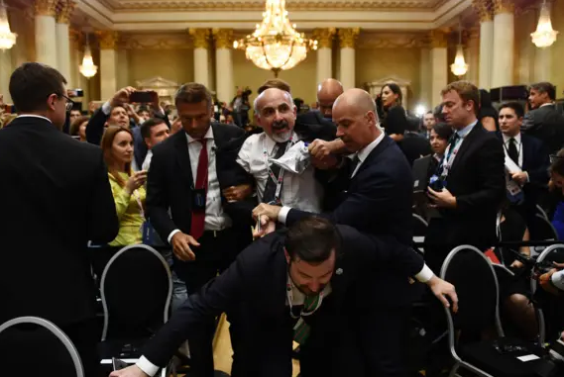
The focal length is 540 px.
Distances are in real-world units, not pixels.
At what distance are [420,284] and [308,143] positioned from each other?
0.95 metres

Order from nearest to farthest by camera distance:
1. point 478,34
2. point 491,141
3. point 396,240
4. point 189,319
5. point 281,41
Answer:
point 189,319 → point 396,240 → point 491,141 → point 281,41 → point 478,34

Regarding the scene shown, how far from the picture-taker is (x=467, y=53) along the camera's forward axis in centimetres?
1959

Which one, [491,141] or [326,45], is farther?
[326,45]

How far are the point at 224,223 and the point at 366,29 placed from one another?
58.9ft

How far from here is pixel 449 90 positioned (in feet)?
11.3

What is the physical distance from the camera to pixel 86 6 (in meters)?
16.2

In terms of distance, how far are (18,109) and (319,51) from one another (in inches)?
731

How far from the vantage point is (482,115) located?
4490 mm

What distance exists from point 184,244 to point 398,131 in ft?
8.60

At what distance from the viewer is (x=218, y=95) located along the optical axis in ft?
64.4

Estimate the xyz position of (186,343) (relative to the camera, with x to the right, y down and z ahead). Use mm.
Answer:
(-604, 987, 3411)

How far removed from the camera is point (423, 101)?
2063cm

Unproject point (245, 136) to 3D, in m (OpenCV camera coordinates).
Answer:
(-0.22, -0.31, 3.19)

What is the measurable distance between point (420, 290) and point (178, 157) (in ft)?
4.93

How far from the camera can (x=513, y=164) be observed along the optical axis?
4.53 metres

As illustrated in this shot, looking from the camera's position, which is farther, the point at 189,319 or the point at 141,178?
the point at 141,178

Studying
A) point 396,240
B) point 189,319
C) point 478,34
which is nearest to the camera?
point 189,319

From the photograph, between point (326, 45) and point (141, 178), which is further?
point (326, 45)

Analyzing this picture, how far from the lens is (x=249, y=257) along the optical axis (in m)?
2.09

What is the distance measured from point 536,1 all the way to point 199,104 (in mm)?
14812

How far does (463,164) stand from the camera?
10.9ft

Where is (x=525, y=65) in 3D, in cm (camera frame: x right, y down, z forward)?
(703, -354, 1571)
